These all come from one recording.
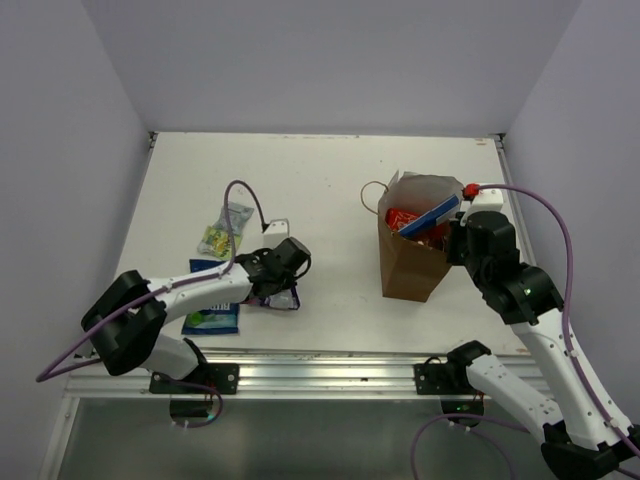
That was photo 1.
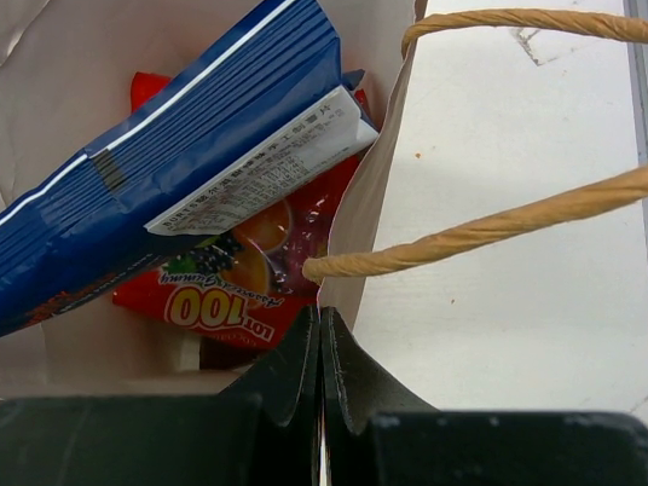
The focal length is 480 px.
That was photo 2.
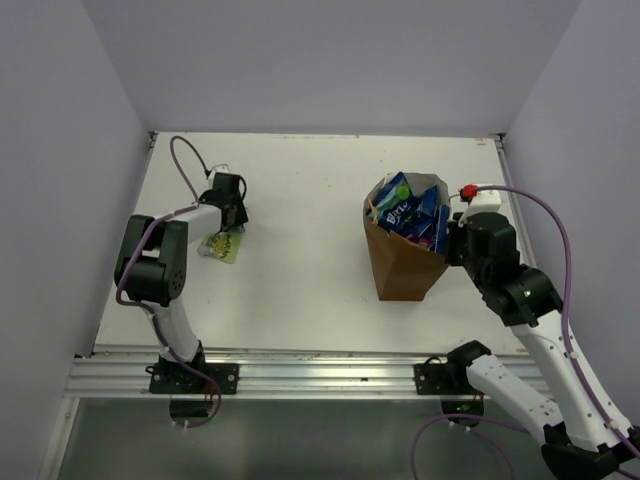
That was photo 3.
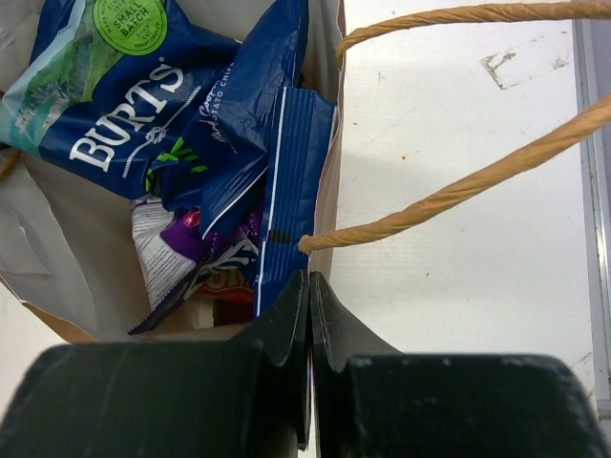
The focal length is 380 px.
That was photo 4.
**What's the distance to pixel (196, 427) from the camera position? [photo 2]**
3.2cm.

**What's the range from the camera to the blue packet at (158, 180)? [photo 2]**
10.5cm.

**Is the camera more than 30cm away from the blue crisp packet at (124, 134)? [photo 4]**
No.

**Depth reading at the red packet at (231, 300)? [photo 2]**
26.4cm.

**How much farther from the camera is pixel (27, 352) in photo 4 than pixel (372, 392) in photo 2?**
29.1cm.

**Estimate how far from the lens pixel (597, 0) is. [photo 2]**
44.1cm.

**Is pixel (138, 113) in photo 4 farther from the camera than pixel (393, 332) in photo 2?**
No.

